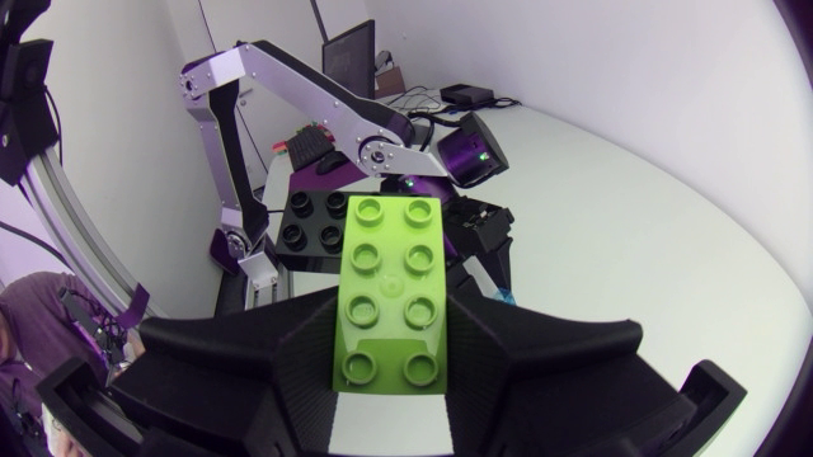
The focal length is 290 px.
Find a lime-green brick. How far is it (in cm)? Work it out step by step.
Location: (391, 272)
Opposite edges: (338, 294), (445, 294)
Size in the image = 445 - 338 = 107 px
Actual size ≈ 3.4 cm
Distance = focal length · actual size / size in the image = 290 · 3.4 / 107 = 9.2 cm
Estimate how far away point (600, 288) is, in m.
0.334
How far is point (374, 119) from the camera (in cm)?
27.8
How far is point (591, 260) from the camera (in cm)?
37.6
